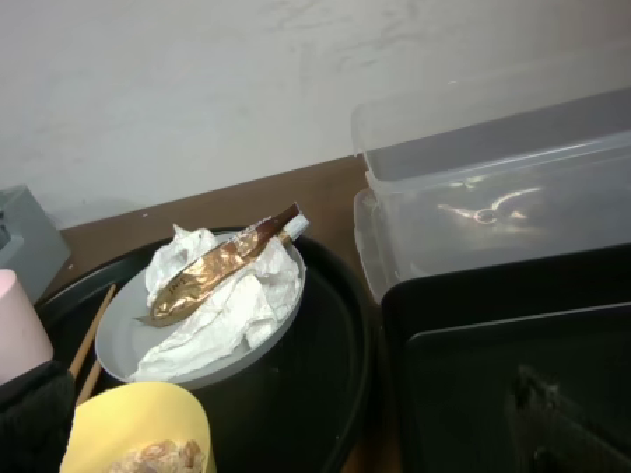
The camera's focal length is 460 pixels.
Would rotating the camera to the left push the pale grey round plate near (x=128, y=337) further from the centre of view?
no
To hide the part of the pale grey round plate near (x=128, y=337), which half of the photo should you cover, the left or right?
left
